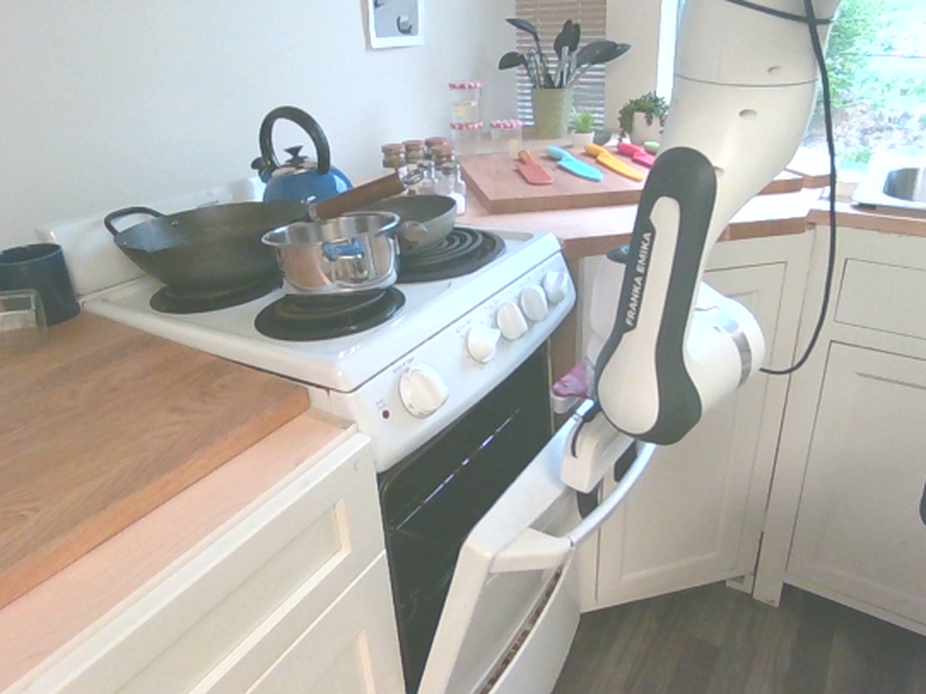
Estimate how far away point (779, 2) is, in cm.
46.5
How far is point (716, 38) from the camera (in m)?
0.492
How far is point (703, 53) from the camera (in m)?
0.505
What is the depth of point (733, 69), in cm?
49.1
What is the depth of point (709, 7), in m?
0.492
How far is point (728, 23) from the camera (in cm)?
48.3
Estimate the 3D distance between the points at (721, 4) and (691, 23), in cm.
3.4
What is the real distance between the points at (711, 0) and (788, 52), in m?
0.067
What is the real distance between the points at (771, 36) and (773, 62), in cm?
1.8
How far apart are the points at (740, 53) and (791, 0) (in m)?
0.045
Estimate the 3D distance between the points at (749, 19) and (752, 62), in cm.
2.9
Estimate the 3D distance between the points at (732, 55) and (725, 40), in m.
0.012
